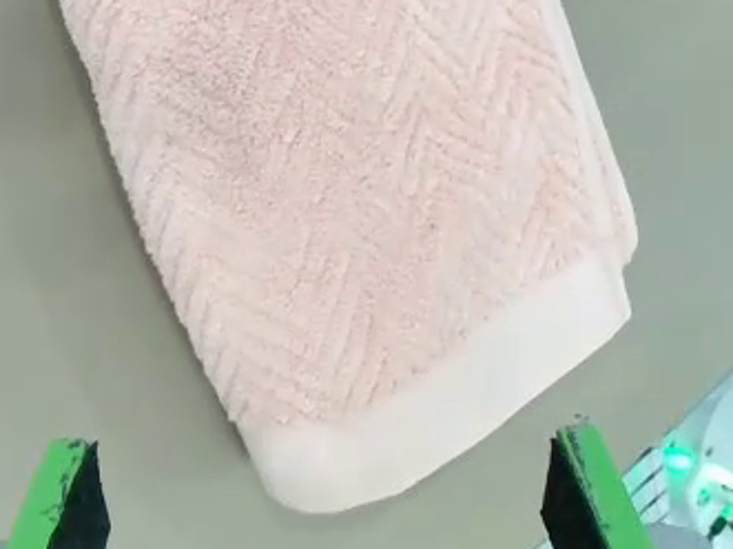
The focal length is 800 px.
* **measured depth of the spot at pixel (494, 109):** 0.30 meters
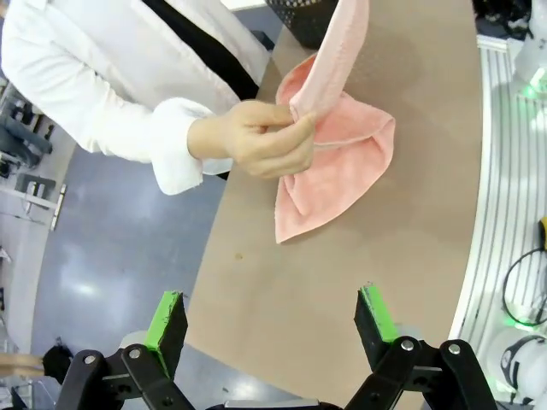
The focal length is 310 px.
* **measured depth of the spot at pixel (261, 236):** 0.72 meters
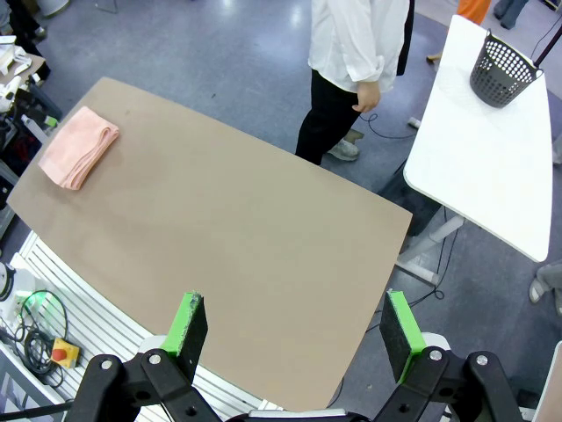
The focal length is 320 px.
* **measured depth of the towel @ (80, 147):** 0.88 meters
